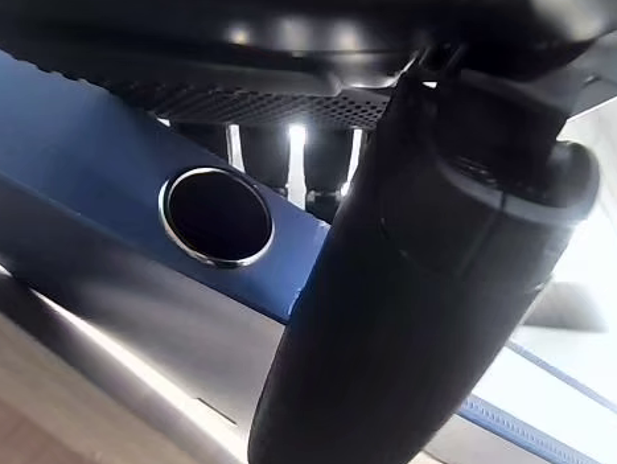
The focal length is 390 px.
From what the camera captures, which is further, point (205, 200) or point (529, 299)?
point (205, 200)

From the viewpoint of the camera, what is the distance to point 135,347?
118 mm

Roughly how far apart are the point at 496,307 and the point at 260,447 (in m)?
0.050

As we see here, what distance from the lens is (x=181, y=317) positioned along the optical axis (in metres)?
0.102

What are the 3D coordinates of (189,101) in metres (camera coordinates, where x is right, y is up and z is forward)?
(-0.025, 0.028, 0.087)

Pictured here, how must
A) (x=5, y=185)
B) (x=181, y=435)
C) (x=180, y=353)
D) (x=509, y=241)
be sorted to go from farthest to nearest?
(x=181, y=435), (x=180, y=353), (x=5, y=185), (x=509, y=241)

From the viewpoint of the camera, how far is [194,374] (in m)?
0.117

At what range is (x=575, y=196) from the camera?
0.159 ft

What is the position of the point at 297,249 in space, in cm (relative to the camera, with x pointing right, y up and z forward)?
(-0.2, -0.4, 9.6)

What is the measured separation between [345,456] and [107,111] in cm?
8.8

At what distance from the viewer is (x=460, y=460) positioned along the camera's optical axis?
12.4cm

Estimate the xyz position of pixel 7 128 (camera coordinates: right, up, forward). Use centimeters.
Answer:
(-6.2, 2.1, 8.6)

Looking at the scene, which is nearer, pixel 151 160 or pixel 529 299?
pixel 529 299

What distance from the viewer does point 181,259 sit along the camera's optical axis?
0.093 m

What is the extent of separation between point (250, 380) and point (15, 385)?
0.290 feet

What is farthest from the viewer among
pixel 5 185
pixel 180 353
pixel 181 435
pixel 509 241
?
pixel 181 435

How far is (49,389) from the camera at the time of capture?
13.3cm

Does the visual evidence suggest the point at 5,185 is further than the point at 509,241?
Yes

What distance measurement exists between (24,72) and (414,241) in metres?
0.090

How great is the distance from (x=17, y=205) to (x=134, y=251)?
2.7cm

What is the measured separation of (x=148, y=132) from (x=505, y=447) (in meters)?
0.129

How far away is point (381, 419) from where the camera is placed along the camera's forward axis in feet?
0.201

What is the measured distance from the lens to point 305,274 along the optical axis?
92 millimetres
